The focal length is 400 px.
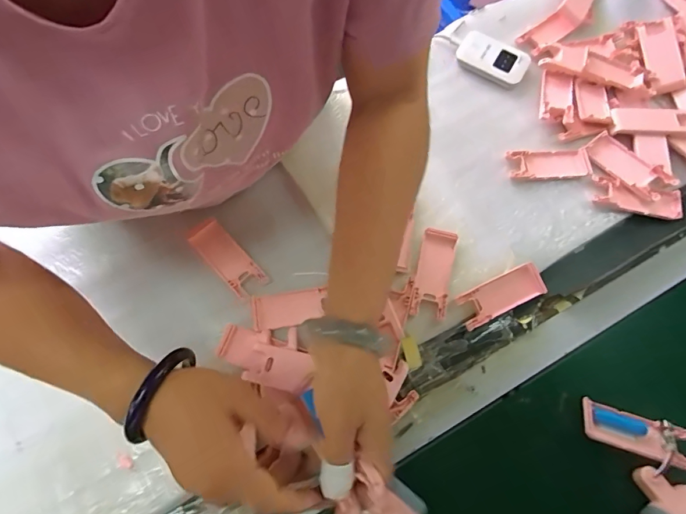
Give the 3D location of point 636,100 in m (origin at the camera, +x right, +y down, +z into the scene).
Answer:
(0.401, -0.213, 0.543)

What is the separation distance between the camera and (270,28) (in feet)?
0.718

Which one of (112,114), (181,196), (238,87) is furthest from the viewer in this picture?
(181,196)

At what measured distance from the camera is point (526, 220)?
479 mm

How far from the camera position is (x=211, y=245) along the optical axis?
46.2 cm

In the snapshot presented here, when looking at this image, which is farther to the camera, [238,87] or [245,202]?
[245,202]

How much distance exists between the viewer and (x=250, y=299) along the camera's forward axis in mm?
441

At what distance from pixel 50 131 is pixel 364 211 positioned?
0.668 feet

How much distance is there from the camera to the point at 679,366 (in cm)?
63.0

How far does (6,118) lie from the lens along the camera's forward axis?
197mm

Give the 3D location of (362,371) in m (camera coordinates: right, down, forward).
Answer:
(0.013, 0.079, 0.272)

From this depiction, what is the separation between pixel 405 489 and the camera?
0.352m

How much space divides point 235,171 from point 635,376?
0.756m

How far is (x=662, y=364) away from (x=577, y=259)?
0.352m

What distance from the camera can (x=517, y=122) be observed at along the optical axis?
52.9 centimetres

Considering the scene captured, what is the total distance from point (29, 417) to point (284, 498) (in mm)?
313

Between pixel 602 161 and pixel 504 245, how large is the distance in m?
0.180

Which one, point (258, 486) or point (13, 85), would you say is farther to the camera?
point (258, 486)

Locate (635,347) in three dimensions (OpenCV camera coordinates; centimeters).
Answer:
(50.1, 15.6, 68.2)

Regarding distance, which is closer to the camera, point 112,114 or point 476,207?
point 112,114

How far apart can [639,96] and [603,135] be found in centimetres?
9.2

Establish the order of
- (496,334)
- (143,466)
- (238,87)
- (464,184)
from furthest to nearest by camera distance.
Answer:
(464,184) → (496,334) → (143,466) → (238,87)

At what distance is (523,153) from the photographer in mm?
510
